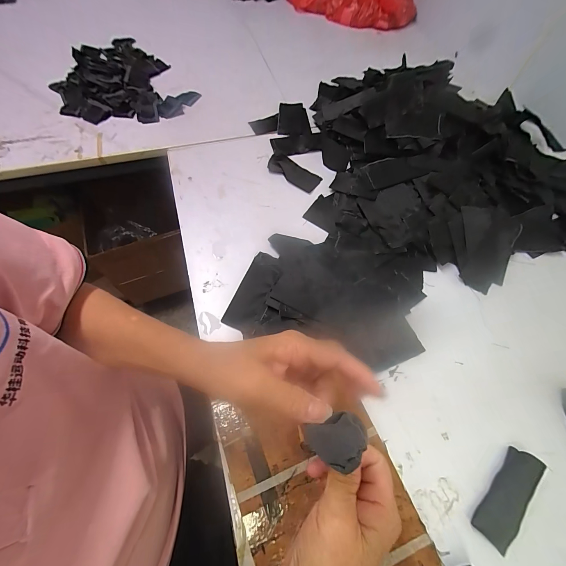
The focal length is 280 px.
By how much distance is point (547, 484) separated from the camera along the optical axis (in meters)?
0.33

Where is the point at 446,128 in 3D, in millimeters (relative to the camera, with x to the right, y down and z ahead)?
(341, -324, 583)

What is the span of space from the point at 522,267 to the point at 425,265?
0.18 meters

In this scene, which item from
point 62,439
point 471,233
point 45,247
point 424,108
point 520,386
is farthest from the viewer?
point 424,108

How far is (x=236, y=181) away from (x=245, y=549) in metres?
0.56

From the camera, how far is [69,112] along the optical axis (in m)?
0.65

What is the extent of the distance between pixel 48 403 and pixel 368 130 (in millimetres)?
656

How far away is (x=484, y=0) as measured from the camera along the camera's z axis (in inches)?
29.67

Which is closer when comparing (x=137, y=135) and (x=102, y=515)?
(x=102, y=515)

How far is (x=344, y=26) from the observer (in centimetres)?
95.4

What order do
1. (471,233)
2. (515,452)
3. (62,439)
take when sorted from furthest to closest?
(471,233), (515,452), (62,439)

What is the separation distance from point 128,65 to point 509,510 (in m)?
1.14

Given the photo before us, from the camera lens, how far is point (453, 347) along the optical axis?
1.343 ft

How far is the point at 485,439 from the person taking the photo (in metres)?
0.35

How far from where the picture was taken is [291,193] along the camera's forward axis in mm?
556

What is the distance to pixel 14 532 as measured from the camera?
16.5 cm

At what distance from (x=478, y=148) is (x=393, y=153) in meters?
0.16

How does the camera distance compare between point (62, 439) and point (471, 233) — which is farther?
point (471, 233)

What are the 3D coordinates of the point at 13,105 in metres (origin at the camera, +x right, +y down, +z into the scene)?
(-0.664, -0.437, 0.687)

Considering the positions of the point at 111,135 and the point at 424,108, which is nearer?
the point at 424,108

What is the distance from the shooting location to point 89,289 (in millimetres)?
286

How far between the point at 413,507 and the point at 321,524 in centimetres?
20.3

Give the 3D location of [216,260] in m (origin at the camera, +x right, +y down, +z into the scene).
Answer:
(-0.112, -0.038, 0.468)
